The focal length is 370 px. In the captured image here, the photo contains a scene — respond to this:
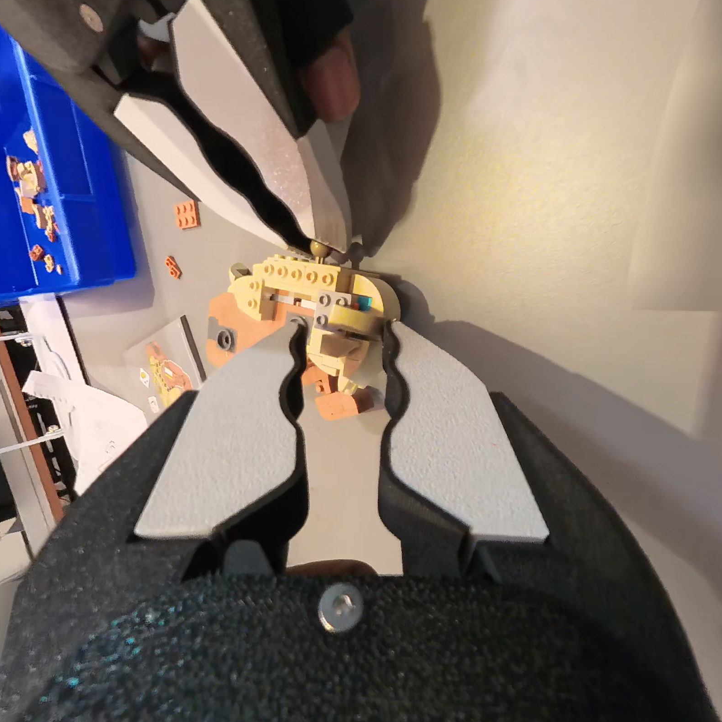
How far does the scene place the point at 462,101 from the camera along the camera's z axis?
0.140 meters

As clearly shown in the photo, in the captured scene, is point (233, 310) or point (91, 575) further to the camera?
point (233, 310)

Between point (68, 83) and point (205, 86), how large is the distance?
61mm

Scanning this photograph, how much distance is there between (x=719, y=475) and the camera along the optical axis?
12.3cm

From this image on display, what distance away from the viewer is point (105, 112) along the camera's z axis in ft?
0.432

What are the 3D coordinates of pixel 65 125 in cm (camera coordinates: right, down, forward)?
(-21.3, -16.9, 25.3)

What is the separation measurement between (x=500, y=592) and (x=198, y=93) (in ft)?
0.488

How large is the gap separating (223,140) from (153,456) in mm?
123

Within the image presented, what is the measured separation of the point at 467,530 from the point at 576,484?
25 mm

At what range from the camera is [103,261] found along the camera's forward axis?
0.903ft

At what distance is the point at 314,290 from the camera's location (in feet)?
0.500

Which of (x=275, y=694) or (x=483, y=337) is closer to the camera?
(x=275, y=694)

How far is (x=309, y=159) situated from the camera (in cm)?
12.2

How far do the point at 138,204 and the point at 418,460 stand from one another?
1.046 feet

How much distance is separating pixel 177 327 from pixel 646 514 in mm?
302

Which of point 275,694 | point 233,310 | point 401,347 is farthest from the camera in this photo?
point 233,310

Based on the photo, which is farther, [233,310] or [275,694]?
[233,310]

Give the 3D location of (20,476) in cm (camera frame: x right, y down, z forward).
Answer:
(-148.0, 50.1, 153.8)

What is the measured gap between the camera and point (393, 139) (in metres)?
0.159

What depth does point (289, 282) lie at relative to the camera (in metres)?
0.159

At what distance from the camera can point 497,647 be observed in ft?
0.153

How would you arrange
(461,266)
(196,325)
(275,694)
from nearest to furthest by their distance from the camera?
(275,694) < (461,266) < (196,325)

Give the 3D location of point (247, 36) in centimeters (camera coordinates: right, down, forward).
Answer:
(-3.0, -8.6, 9.4)
